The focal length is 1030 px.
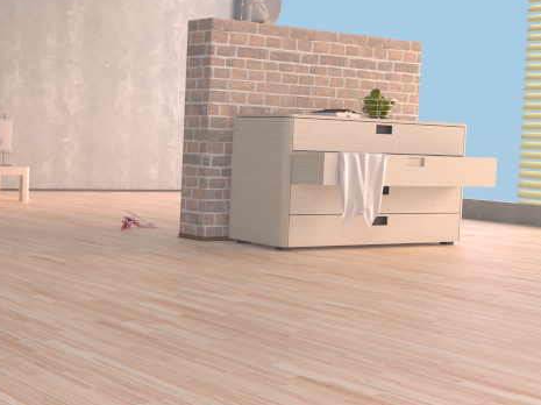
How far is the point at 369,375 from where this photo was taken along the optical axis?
2.24 meters

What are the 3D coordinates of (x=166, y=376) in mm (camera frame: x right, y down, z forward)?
(-212, 356, 2108)

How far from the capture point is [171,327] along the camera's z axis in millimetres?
2648

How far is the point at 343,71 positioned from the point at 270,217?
3.58 feet

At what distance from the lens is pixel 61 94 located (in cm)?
839

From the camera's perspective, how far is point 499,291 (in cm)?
368

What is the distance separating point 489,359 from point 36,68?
638cm

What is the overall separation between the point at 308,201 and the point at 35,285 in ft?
5.75

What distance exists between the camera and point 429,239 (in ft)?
17.1

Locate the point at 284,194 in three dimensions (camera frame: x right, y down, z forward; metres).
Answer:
(0.06, -0.03, 4.62)

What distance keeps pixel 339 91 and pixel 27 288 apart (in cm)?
261

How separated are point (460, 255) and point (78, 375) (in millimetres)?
3046

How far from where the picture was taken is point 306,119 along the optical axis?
465cm

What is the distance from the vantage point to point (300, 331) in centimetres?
271

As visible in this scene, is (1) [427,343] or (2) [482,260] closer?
(1) [427,343]

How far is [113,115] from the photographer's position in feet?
28.6

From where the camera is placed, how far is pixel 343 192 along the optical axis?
177 inches

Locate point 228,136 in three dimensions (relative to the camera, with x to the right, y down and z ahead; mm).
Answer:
(-202, -315, 4951)

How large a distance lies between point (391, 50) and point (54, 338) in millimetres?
3559

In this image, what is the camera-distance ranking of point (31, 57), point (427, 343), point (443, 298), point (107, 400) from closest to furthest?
point (107, 400) < point (427, 343) < point (443, 298) < point (31, 57)

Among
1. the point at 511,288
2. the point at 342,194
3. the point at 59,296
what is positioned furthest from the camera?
the point at 342,194

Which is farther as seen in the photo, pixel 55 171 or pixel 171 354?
pixel 55 171

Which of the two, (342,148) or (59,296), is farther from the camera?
(342,148)
